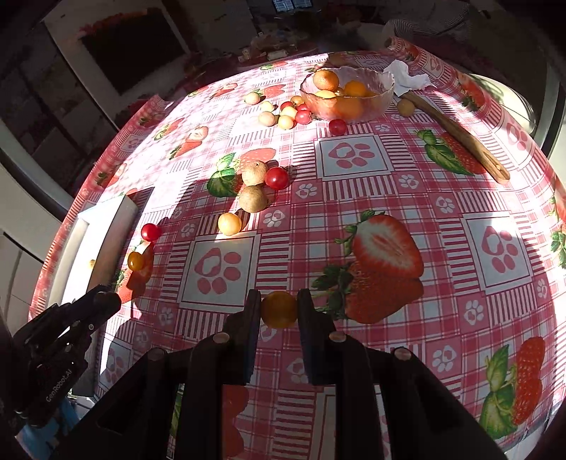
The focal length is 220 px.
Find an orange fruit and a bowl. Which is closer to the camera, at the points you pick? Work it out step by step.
Orange fruit: pixel (278, 305), depth ≈ 11.5 cm
Bowl: pixel (350, 109), depth ≈ 19.7 cm
Depths: 11.5 < 19.7
Answer: orange fruit
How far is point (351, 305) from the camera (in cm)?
13.4
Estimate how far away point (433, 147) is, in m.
0.176
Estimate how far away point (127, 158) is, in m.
0.426
